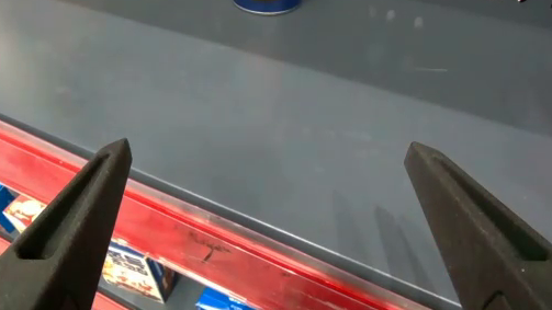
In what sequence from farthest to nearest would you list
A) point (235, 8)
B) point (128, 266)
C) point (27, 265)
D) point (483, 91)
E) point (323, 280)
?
point (128, 266) → point (235, 8) → point (483, 91) → point (323, 280) → point (27, 265)

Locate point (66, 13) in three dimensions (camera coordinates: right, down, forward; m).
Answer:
(-0.174, -0.118, 0.288)

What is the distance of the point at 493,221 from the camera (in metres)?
0.09

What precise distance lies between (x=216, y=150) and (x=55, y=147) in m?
0.09

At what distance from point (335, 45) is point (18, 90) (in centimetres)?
22.1

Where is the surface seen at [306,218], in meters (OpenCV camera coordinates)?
(0.015, 0.031, 0.178)

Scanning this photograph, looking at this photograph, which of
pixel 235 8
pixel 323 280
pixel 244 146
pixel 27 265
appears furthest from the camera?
pixel 235 8

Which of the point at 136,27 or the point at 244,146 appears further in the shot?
the point at 136,27

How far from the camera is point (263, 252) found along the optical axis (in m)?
0.17

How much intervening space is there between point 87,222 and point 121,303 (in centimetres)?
53.7

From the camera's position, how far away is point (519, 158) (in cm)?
21.1

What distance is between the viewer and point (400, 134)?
0.713 feet

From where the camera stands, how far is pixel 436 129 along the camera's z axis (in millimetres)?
221

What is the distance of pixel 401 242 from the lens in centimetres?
17.4

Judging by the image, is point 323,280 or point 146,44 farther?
point 146,44

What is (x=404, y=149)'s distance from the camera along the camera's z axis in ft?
0.69

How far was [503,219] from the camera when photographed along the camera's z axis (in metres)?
0.09

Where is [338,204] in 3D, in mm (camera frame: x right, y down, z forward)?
(31, 25, 185)

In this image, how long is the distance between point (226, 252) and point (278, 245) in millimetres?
26

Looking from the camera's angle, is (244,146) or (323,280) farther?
(244,146)

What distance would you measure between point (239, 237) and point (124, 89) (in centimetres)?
13.1

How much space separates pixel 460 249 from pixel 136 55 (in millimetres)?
236

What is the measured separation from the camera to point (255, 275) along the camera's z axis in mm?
174
